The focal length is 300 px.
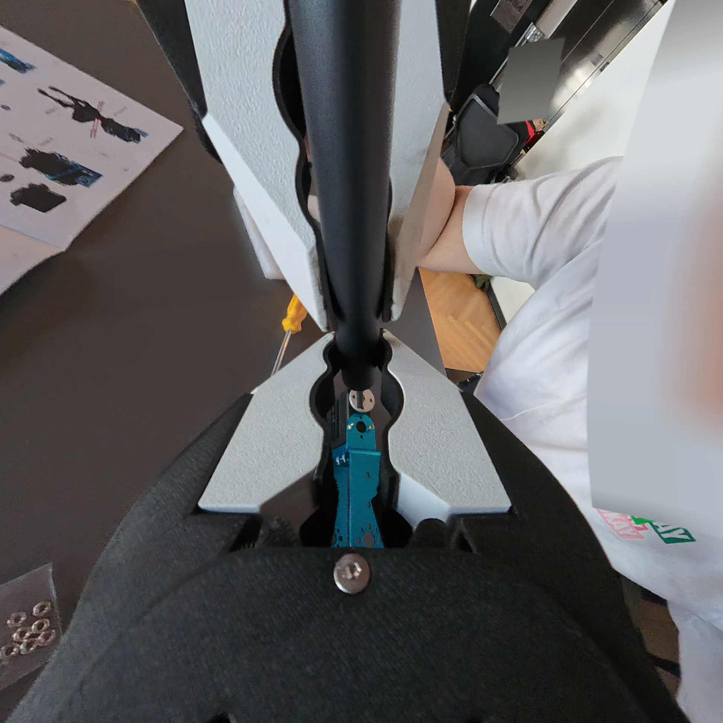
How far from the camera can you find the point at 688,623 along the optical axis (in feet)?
0.731

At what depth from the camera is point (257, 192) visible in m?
0.083

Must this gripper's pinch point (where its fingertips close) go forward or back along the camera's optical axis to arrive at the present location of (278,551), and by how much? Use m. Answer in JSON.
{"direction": "back", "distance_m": 0.100}

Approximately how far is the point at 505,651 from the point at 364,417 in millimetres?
178

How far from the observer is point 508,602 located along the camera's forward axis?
47mm

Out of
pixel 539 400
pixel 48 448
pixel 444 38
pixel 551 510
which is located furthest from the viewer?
pixel 539 400

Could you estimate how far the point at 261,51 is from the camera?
0.253ft

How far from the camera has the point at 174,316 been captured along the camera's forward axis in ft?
0.767

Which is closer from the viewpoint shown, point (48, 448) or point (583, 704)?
point (583, 704)

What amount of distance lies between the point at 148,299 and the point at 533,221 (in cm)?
35.6

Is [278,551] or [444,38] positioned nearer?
[278,551]

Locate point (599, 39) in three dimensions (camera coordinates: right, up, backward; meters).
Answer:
(2.891, 3.905, -3.682)

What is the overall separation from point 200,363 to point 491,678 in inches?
9.32

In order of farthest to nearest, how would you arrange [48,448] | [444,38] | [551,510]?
[48,448] > [444,38] > [551,510]

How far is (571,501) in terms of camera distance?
64 millimetres

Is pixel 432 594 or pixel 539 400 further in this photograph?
pixel 539 400

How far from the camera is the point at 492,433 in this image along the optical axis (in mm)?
81

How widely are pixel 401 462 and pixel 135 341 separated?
8.75 inches

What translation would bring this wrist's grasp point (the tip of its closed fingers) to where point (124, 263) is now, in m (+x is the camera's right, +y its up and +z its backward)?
(-0.182, 0.062, -0.081)

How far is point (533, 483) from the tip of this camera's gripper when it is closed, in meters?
0.102

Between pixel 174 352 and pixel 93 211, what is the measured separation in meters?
0.135

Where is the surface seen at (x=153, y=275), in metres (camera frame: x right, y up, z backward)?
(-0.165, 0.068, -0.241)

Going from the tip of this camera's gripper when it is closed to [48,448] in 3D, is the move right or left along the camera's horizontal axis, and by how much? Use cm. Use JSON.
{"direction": "left", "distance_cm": 17.3}

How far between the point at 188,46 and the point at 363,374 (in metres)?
0.107

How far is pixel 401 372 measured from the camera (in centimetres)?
10.4

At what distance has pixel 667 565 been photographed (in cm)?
22.6

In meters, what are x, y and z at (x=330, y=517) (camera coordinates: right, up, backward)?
(-0.021, -0.106, -0.207)
